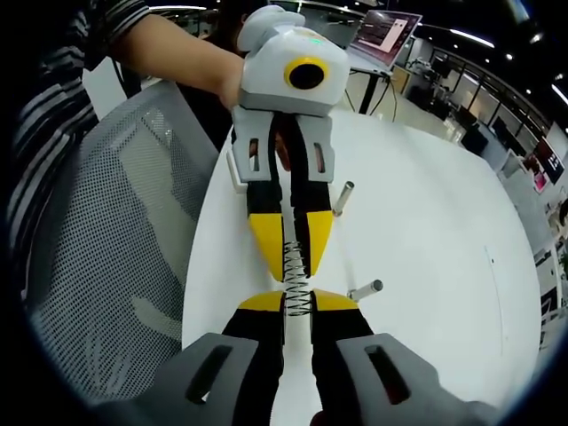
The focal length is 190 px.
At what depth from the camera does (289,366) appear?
0.464ft

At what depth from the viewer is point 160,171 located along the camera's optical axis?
20.4 centimetres

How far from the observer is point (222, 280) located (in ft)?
0.624

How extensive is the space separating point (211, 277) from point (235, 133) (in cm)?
15.5

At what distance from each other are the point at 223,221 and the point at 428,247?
1.024 ft

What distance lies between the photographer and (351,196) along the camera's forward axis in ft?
0.924

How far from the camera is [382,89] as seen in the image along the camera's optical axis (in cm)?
348.0

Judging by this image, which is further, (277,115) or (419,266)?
(419,266)

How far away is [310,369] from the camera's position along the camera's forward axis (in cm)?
14.0

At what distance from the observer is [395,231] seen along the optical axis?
0.252 metres

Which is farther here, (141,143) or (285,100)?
(141,143)

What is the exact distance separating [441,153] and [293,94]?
1.971 feet

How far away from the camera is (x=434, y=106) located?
10.814 feet

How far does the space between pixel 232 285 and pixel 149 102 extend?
261mm

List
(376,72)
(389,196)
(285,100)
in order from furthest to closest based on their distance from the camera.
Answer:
(376,72) → (389,196) → (285,100)

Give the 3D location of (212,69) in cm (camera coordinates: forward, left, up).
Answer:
(14.8, 8.4, 15.2)

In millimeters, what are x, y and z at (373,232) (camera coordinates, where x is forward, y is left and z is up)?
(247, -116, -31)
